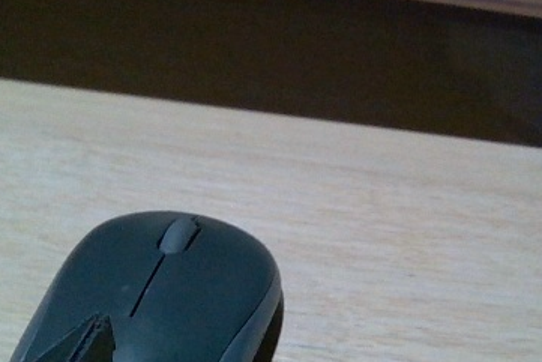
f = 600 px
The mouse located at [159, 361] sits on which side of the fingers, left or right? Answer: Confirmed: left.
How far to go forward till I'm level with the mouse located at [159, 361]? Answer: 1.9 centimeters in the pointing direction.
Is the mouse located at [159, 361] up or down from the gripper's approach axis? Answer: Move the gripper down.
